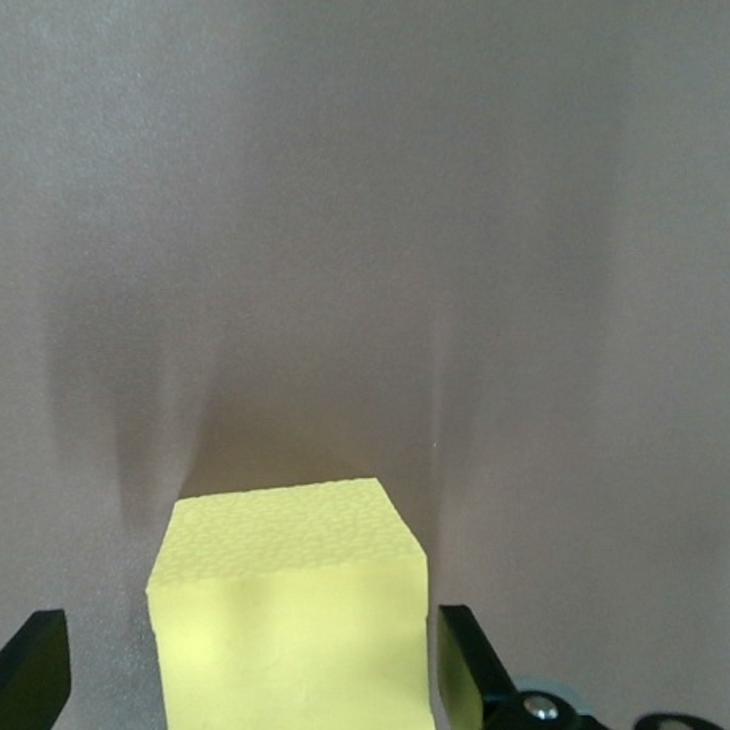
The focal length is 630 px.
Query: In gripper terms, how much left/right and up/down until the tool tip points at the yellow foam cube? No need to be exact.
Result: right 0 in, up 1 in
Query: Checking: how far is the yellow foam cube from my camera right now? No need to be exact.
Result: approx. 5 in
